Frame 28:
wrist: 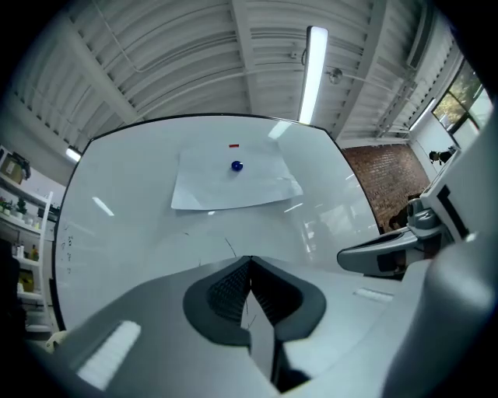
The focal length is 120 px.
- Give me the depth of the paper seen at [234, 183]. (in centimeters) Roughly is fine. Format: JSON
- {"result_cm": 26}
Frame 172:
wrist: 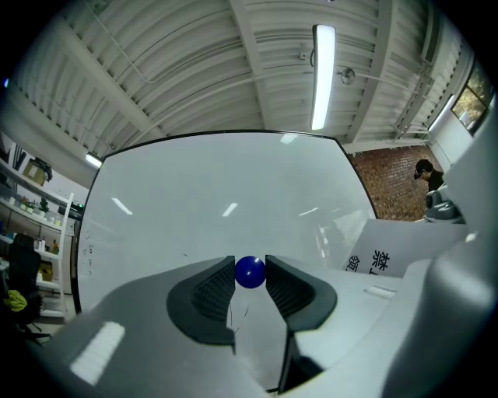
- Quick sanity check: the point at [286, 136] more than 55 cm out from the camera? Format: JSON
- {"result": false}
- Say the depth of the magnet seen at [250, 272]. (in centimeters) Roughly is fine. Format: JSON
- {"result_cm": 9}
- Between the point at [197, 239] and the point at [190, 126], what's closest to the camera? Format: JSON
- {"result": "point at [197, 239]"}
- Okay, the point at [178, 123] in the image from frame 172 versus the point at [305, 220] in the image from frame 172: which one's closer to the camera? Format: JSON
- {"result": "point at [305, 220] in the image from frame 172"}
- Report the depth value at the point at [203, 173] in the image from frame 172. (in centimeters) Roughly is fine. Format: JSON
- {"result_cm": 31}
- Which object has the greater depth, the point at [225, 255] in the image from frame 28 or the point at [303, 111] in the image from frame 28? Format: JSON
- {"result": "point at [303, 111] in the image from frame 28"}
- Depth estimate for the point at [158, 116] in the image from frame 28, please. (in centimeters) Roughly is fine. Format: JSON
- {"result_cm": 111}
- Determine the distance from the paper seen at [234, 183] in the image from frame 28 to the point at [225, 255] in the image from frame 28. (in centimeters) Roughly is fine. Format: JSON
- {"result_cm": 15}
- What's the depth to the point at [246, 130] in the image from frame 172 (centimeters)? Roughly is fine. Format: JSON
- {"result_cm": 40}
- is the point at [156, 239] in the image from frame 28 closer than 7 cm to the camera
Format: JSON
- {"result": false}
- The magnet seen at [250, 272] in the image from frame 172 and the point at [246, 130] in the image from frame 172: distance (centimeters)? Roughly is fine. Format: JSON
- {"result_cm": 44}
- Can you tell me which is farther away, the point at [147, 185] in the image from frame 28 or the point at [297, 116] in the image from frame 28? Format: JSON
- {"result": "point at [297, 116] in the image from frame 28"}
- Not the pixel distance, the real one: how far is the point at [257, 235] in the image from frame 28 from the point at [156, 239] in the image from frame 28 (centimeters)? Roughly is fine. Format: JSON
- {"result_cm": 20}
